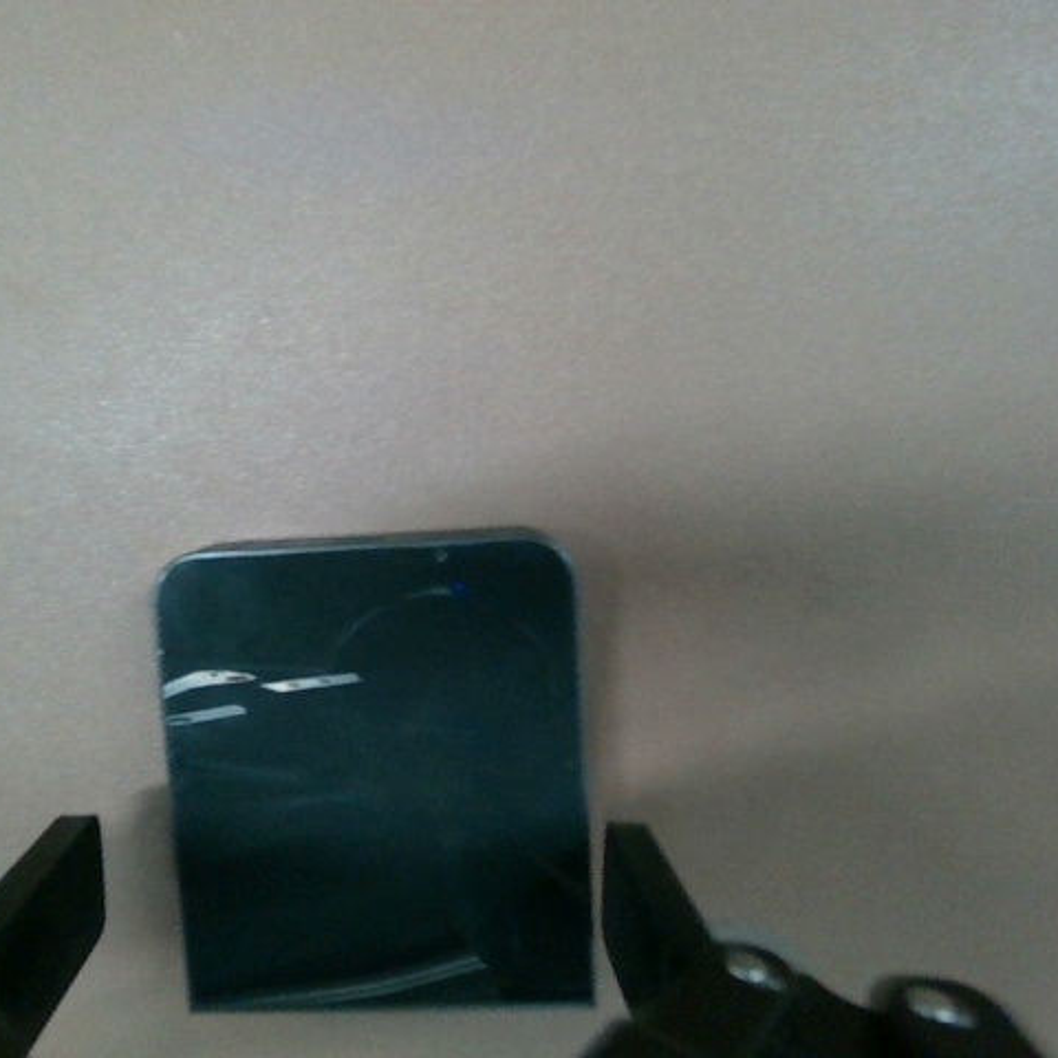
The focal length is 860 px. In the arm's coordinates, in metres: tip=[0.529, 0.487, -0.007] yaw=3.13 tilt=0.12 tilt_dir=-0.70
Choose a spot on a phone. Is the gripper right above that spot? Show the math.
Phone: pixel (371, 693)
Spot straight below the gripper: (361, 842)
Error right in the picture ≈ 0.005 m
Error up in the picture ≈ 0.033 m
Picture right, in the arm's axes = (cos(yaw), sin(yaw)) = (cos(3.13), sin(3.13)) = (-1.000, 0.012)
Picture up, in the arm's axes = (-sin(yaw), cos(yaw)) = (-0.012, -1.000)
Move = error right × picture right + error up × picture up = 0.005 × (-1.000, 0.012) + 0.033 × (-0.012, -1.000) = (-0.005, -0.033) m
Target = tip + move = (0.529, 0.487) + (-0.005, -0.033) = (0.524, 0.454) m
Distance to move = √((-0.005)² + (-0.033)²) = 0.033 m
Lined up (within 0.02 m)? 0.033 ≥ 0.02, so no
